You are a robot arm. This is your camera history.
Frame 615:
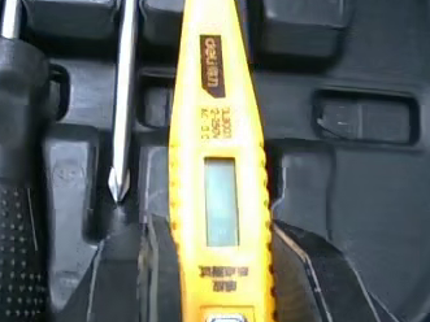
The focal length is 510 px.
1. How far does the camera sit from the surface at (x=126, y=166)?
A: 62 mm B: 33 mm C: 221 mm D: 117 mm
D
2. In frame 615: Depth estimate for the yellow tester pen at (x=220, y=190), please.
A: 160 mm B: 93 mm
B
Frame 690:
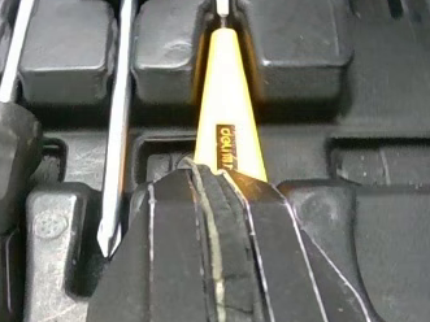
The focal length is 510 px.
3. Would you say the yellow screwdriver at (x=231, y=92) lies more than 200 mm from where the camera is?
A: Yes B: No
B
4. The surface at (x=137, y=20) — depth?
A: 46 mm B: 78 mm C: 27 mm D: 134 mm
D
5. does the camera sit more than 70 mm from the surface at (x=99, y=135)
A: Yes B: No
A
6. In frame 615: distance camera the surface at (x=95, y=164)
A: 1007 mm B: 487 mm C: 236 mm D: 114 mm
D
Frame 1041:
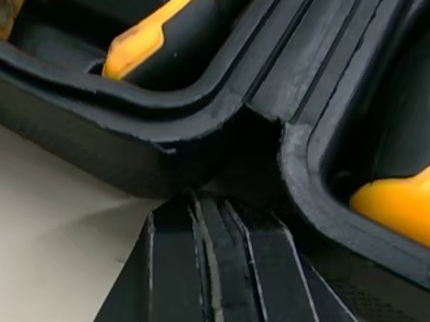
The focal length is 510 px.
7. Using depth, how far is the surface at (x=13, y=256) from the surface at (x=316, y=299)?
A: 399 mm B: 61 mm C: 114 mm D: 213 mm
B
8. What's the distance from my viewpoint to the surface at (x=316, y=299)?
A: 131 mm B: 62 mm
B
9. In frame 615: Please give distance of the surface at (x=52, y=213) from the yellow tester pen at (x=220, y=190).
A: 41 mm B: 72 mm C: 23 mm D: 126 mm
A
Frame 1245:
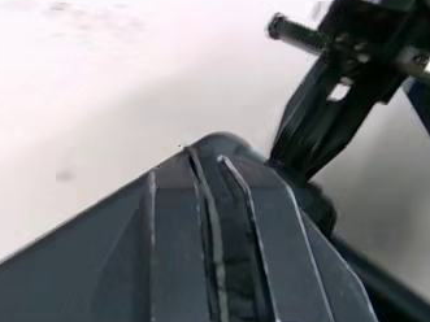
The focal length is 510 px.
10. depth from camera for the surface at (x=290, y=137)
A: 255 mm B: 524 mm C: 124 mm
A
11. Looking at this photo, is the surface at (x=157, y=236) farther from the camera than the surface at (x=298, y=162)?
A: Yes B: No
B
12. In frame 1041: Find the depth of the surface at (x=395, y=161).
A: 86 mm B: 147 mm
A
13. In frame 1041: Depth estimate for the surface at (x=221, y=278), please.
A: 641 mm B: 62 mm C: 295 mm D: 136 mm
B
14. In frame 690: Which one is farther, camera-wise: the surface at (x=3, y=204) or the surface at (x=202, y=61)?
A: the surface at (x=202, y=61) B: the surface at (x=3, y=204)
A
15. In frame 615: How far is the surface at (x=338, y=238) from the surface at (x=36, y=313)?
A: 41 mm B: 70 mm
B
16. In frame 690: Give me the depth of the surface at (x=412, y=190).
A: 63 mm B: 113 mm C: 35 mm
B
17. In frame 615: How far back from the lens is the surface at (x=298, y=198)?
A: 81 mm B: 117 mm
B
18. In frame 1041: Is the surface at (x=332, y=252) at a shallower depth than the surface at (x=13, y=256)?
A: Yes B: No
A
